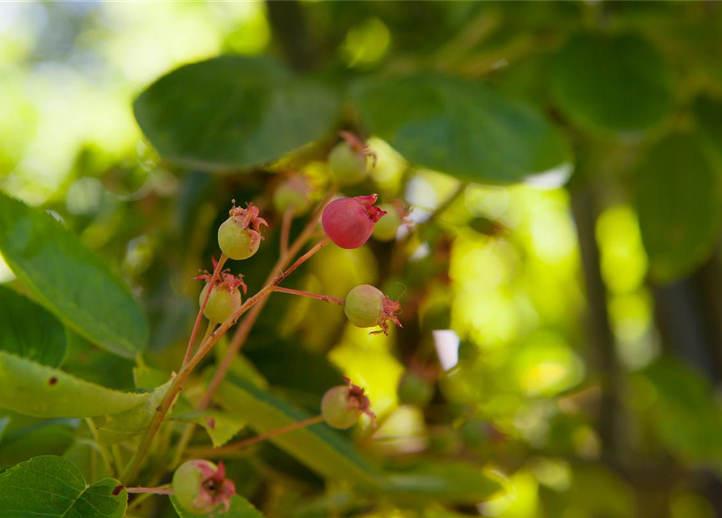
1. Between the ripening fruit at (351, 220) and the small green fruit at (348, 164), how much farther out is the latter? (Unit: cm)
4.4 centimeters.
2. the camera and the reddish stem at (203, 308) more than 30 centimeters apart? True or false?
False.
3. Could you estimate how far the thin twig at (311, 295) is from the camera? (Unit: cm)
14.9 centimeters.
